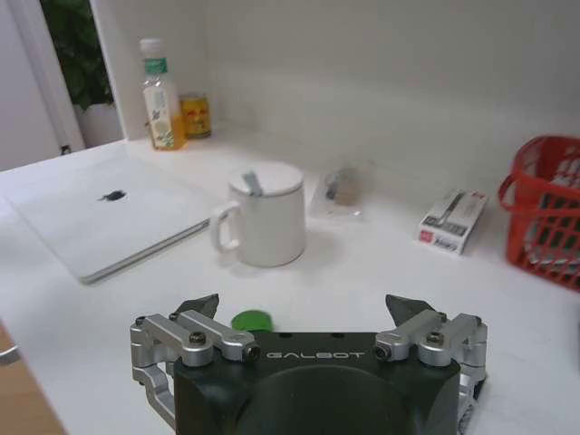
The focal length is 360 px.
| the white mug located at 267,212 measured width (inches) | 4.1 |
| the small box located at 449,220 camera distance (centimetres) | 45.7 |
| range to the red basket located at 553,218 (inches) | 14.0 |
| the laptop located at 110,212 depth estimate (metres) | 0.502 |
